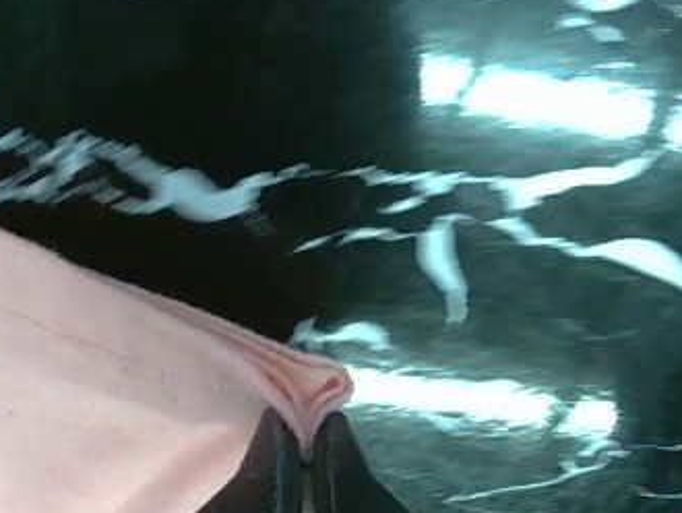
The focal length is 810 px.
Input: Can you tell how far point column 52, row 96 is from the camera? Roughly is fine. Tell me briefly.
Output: Roughly 154 mm.
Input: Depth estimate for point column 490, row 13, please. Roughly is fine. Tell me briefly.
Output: About 152 mm.
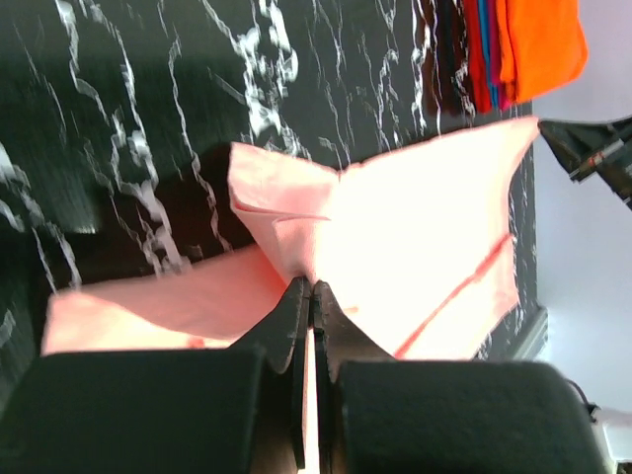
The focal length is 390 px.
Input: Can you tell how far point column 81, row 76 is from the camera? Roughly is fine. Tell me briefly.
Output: Roughly 197 mm.
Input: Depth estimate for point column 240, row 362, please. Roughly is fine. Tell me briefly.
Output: About 35 mm.
